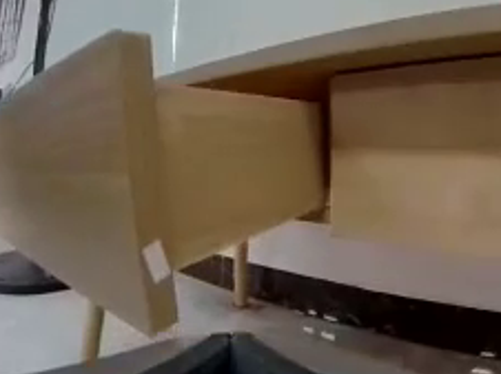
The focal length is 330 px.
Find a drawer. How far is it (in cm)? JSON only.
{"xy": [111, 173], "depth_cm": 12.3}
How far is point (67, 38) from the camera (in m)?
2.188
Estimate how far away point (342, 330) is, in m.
0.674
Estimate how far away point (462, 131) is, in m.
0.178
